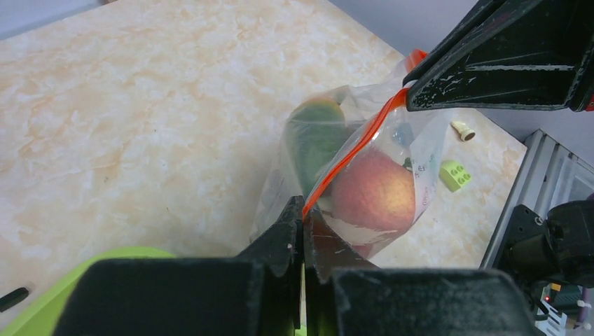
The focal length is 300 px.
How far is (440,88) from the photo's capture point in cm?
17.3

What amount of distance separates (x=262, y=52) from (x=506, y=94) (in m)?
0.431

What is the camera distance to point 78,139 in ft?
1.225

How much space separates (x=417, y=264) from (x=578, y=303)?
250mm

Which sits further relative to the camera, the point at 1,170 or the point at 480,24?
the point at 1,170

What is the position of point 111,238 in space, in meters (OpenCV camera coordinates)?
(-0.210, 0.077, 0.330)

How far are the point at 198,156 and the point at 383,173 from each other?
0.278 metres

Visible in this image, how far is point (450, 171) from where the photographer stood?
18.69 inches

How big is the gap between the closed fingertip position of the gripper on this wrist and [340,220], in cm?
6.4

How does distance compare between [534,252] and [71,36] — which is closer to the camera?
[534,252]

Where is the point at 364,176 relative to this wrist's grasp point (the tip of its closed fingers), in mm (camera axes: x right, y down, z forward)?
(42, -13, 54)

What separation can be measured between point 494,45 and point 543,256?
14.06 inches

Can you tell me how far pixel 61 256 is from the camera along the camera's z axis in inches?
12.23

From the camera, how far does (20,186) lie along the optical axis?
1.091 ft

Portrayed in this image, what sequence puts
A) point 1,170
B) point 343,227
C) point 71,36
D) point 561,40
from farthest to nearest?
point 71,36, point 1,170, point 343,227, point 561,40

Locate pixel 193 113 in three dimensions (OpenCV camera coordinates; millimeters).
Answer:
(-155, -79, 432)

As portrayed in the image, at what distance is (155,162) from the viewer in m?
0.383

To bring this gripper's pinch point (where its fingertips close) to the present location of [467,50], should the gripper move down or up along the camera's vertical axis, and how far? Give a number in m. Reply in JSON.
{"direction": "up", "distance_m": 0.080}

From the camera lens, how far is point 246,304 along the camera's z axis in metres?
0.032

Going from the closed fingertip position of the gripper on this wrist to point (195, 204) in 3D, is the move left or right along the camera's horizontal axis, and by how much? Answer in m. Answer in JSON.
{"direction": "left", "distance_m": 0.130}

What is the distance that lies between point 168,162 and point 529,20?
1.241 feet

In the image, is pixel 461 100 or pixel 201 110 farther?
pixel 201 110

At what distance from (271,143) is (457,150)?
327mm

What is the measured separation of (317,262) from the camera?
2.88 inches

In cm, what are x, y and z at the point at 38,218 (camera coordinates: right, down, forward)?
(-28.4, 5.5, 32.2)

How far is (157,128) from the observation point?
40.7 centimetres

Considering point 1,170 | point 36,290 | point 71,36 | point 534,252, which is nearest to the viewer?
point 36,290
